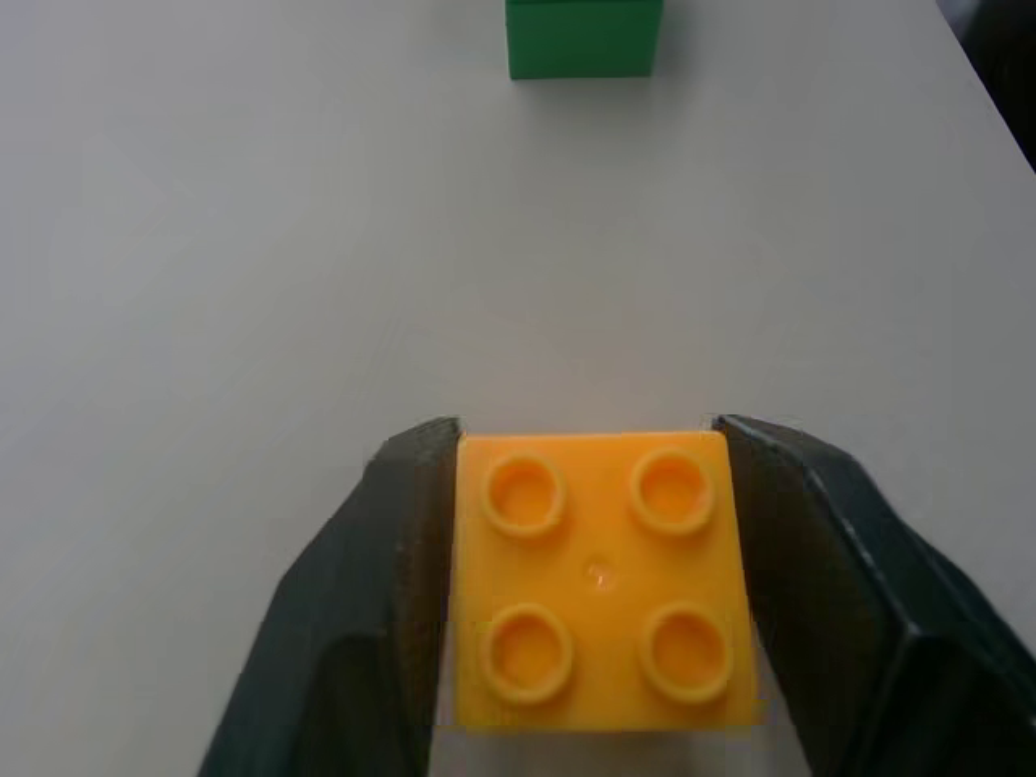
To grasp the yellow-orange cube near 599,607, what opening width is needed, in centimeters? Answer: approximately 3.5 centimeters
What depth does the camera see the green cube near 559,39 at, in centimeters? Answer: approximately 14.5 centimeters
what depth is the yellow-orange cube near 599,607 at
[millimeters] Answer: approximately 76 millimeters
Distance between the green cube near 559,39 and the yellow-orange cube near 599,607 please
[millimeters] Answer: approximately 127 millimeters
